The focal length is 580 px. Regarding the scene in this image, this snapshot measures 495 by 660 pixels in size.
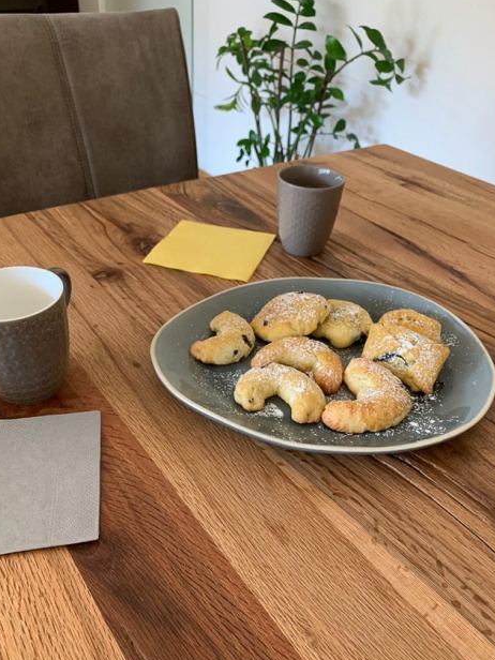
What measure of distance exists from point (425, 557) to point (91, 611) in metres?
0.26

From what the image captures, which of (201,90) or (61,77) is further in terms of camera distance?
(201,90)

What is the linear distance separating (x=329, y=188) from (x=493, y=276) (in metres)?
0.28

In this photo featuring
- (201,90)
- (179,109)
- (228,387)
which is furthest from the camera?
(201,90)

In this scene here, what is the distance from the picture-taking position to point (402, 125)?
2062 millimetres

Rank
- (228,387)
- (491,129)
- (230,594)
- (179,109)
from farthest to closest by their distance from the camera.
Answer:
1. (491,129)
2. (179,109)
3. (228,387)
4. (230,594)

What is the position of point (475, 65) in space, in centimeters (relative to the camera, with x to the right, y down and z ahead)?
(69, -80, 178)

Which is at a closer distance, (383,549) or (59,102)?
(383,549)

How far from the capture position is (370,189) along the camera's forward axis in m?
1.14

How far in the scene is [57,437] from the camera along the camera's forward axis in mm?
540

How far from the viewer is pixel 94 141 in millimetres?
1243

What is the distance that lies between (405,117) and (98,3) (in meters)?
2.11

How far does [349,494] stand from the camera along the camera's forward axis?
1.66 feet

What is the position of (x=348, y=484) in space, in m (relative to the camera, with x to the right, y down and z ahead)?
(0.09, 0.14, 0.52)

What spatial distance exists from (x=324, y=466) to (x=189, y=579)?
0.17 meters

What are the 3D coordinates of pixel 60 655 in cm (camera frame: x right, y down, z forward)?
(-12, 22, 38)

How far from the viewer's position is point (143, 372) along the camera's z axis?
25.1 inches

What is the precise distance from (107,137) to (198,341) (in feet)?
2.54

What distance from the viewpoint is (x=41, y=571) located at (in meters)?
0.43

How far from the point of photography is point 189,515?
0.48m

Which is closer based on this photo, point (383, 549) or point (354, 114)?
point (383, 549)

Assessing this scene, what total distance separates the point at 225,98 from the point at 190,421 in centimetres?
262

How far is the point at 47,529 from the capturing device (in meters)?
0.45
